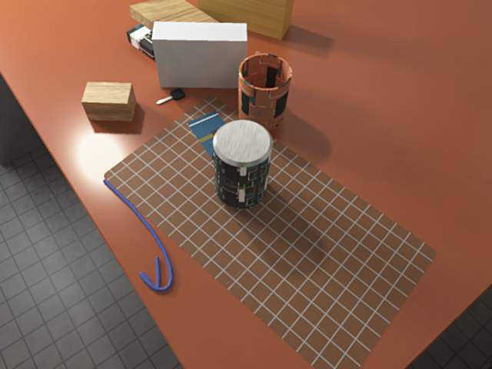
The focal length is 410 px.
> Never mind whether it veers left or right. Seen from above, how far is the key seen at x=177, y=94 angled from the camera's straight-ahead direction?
approx. 52°
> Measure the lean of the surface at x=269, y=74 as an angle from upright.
approx. 1°
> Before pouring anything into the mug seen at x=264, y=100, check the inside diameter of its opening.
approx. 72 mm
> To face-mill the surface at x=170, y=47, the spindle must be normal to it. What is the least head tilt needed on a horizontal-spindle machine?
approx. 0°
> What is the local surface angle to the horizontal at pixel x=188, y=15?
approx. 13°
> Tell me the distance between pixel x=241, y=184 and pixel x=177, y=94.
approx. 251 mm
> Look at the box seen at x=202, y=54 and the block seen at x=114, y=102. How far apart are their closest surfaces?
approx. 49 mm
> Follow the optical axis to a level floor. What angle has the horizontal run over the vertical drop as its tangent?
approx. 33°
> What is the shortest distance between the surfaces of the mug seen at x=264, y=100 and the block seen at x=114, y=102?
approx. 169 mm
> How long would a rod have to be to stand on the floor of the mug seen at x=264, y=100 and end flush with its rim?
approx. 87 mm
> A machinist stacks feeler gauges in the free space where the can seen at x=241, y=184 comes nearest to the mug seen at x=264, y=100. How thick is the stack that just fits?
approx. 73 mm
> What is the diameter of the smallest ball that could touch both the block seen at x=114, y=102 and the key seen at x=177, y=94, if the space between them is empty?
approx. 34 mm
